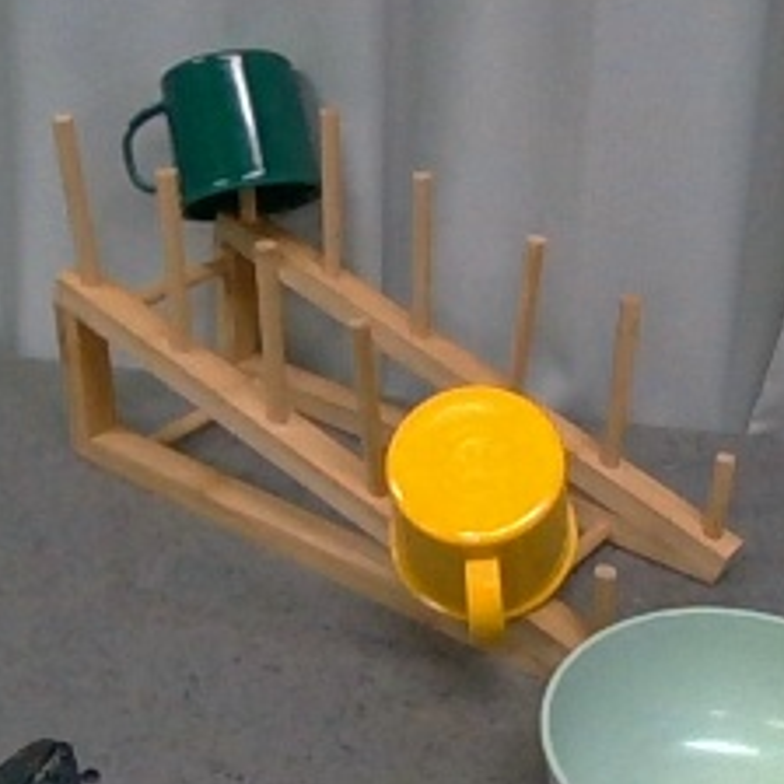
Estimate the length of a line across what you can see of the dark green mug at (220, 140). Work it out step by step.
True size ≈ 7.7 cm
Endpoints: (216, 54), (225, 215)
Size in the image = √((225 − 216)² + (215 − 54)²) = 161 px
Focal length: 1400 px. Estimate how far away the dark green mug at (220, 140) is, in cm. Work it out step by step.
Distance from the camera = focal length × true size / size in the image = 1400 × 7.7 / 161 = 67.0 cm
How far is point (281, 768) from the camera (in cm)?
52.9
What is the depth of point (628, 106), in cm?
67.6
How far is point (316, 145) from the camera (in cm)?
70.9
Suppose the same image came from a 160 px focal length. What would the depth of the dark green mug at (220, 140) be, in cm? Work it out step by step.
Distance from the camera = focal length × true size / size in the image = 160 × 7.7 / 161 = 7.7 cm
